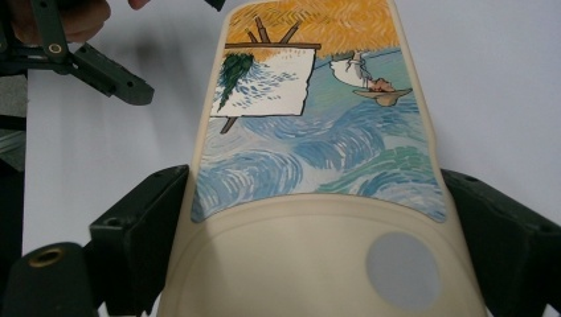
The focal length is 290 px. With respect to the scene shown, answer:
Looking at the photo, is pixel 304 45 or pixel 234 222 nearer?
pixel 234 222

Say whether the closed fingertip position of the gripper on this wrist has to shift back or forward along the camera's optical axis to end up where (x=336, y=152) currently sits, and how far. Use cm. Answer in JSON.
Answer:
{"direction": "back", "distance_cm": 3.2}

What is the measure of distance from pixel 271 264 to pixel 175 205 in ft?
0.097

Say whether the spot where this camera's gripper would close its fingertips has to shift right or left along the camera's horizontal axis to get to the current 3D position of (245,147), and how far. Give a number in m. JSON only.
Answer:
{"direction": "left", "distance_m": 0.019}

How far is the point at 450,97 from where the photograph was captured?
207 mm

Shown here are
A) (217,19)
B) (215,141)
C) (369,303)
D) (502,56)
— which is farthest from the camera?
(217,19)

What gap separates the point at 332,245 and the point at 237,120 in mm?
47

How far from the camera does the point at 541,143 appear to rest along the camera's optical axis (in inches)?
7.23

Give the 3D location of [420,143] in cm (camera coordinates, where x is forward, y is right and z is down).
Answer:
(8.1, 3.9, -0.4)

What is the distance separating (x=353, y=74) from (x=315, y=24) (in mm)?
35

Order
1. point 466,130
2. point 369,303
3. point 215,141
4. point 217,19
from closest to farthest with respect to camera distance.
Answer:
point 369,303 → point 215,141 → point 466,130 → point 217,19

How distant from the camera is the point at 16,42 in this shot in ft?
0.521

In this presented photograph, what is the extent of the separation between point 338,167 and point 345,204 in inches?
0.44

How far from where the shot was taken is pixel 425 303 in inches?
2.41

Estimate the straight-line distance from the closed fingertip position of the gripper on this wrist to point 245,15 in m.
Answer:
0.076

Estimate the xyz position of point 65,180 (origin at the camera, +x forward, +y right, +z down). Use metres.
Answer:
(0.222, -0.167, 0.017)

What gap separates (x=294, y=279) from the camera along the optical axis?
0.064 metres

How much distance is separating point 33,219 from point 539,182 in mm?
342

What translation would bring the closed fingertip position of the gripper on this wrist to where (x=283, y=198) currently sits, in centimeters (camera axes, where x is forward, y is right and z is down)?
(-3.9, -0.8, 0.4)

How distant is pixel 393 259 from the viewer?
0.065m

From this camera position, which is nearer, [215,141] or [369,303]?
[369,303]

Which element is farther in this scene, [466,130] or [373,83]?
[466,130]

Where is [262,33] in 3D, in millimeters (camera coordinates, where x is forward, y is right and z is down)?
(116, -7, -50)

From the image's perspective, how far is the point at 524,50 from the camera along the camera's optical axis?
21.7cm

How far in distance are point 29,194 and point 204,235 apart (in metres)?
0.231

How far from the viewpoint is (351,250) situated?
6.7 cm

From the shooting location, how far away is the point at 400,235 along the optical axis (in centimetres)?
6.7
